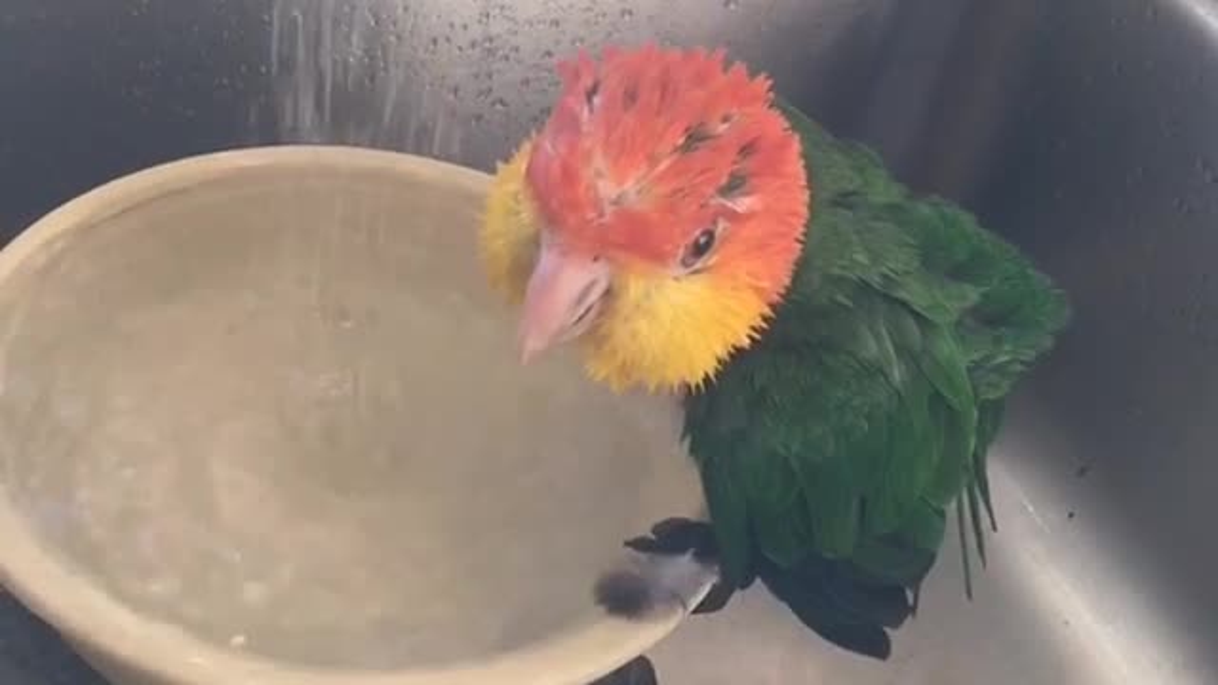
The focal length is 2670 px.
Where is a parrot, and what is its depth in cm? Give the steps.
Position in the image: (769, 330)
Opposite edges: (558, 61), (969, 592)
Size in pixels = sqrt((969 - 558)**2 + (592 - 61)**2) = 671 px
Physical size ~ 12.5 cm
Distance from the camera = focal length * physical size / size in pixels = 2670 * 12.5 / 671 = 49.7 cm
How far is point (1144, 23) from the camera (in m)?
0.571
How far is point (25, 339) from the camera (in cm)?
51.6
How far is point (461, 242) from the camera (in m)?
0.556
